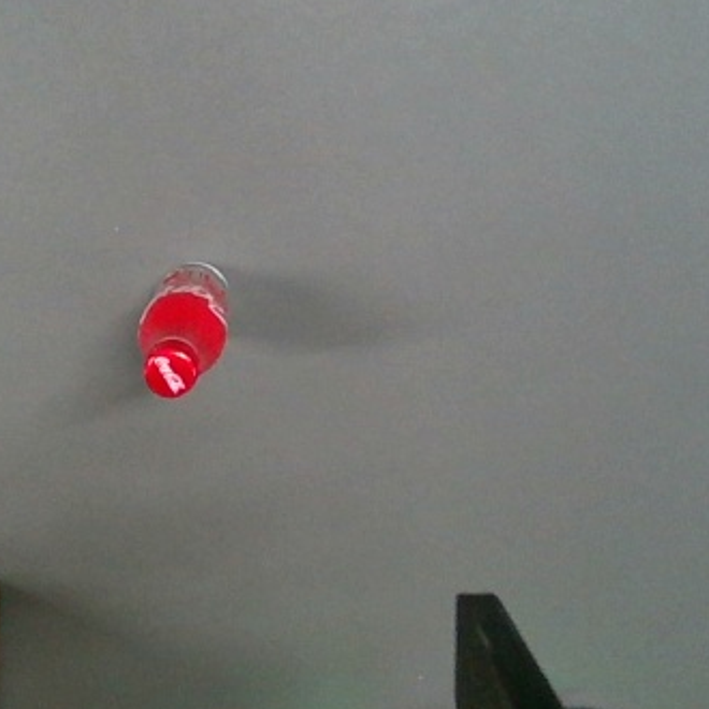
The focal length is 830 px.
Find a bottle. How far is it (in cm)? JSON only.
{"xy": [185, 314], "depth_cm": 47.3}
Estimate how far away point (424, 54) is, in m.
0.563
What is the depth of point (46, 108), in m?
0.563
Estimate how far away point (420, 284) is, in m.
0.602
